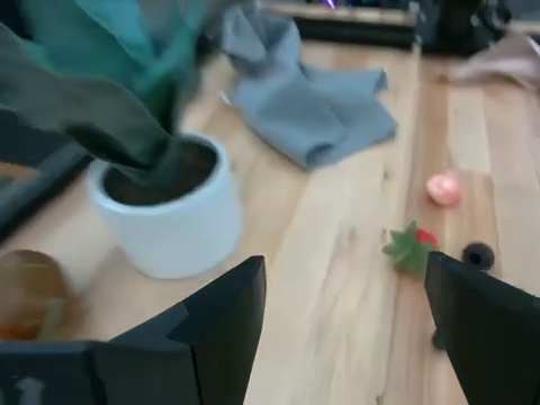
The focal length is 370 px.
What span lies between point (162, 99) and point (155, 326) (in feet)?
0.58

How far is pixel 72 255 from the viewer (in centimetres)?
31.7

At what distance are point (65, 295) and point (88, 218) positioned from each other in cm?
10.4

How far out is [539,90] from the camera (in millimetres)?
451

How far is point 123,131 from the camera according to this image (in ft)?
0.70

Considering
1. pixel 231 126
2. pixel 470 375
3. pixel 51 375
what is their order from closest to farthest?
pixel 51 375, pixel 470 375, pixel 231 126

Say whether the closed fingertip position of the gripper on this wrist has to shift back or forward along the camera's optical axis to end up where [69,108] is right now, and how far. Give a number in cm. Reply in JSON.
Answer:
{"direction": "forward", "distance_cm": 7.4}

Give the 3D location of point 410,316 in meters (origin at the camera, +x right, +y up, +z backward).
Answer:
(0.097, -0.079, -0.243)

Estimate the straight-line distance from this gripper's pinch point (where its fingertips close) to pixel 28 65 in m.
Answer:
0.14

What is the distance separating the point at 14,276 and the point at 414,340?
0.857 ft

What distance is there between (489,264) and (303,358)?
6.27 inches

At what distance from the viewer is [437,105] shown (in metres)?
0.44

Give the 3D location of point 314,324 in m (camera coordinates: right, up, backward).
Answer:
(0.031, -0.083, -0.246)

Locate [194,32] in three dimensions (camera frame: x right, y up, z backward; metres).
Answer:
(-0.038, 0.087, -0.191)

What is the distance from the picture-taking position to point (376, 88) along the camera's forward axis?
0.46 metres

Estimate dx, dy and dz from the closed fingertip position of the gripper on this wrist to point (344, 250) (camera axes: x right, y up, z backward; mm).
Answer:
(39, -19, -183)

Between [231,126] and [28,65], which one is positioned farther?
[231,126]

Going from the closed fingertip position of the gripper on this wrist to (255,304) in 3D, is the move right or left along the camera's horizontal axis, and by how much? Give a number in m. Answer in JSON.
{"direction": "left", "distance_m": 0.025}

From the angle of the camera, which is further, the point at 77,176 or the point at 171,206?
the point at 77,176

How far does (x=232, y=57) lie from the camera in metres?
0.47

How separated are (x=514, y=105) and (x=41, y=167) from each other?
1.785ft

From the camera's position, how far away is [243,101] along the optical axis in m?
0.44

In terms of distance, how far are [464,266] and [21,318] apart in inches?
10.16

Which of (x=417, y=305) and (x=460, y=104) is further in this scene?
(x=460, y=104)

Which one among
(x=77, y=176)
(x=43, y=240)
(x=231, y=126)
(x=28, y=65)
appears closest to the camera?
(x=28, y=65)

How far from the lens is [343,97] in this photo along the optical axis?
40.2 cm

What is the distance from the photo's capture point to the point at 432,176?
0.33 meters
